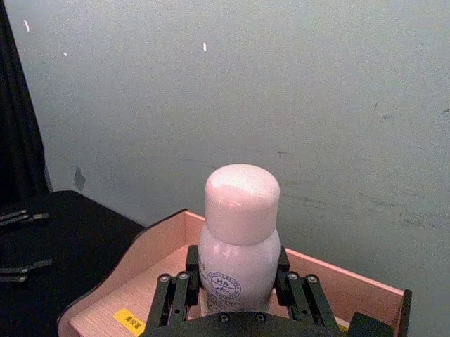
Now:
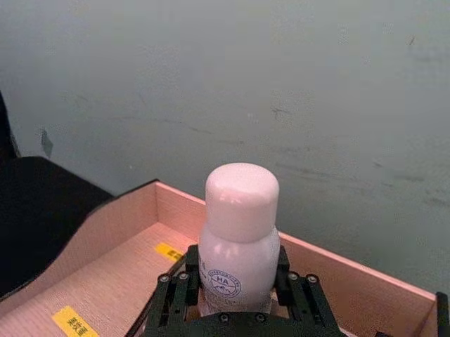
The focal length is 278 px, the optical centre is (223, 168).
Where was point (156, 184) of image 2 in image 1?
[185, 212]
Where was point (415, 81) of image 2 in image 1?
[381, 132]
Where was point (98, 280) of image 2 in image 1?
[143, 289]
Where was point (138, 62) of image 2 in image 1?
[167, 113]
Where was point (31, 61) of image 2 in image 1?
[72, 110]
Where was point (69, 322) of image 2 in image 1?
[126, 319]
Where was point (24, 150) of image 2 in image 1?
[57, 185]
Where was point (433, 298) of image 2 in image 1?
[402, 294]
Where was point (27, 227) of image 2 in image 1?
[69, 252]
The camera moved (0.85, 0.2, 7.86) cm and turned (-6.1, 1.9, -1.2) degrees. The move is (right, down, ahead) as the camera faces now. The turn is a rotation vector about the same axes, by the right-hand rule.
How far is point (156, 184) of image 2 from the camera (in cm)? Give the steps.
Same point in image 1: (185, 212)
Lens distortion: small
With the camera's turn undone = (185, 212) rotated by (6.1, -1.9, 1.2) degrees = (175, 181)
Parallax in x = 175 - 156 = 19 px
Pixels from centre = 175 - 223 = -48 px
Depth = (focal length × move right - pixels from centre × move ahead) / parallax = (278 × 0.85 - (-48) × 7.86) / 19 = (236.3 - (-377.28)) / 19 = 613.58 / 19 = 32.3 cm
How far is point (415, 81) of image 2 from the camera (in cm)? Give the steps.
Same point in image 1: (381, 132)
Lens distortion: small
With the camera's turn undone = (381, 132) rotated by (6.1, -1.9, 1.2) degrees = (373, 106)
Parallax in x = 373 - 415 = -42 px
Pixels from centre = 373 - 223 = 150 px
Depth = (focal length × move right - pixels from centre × move ahead) / parallax = (278 × 0.85 - 150 × 7.86) / (-42) = (236.3 - 1179) / (-42) = -942.7 / (-42) = 22.4 cm
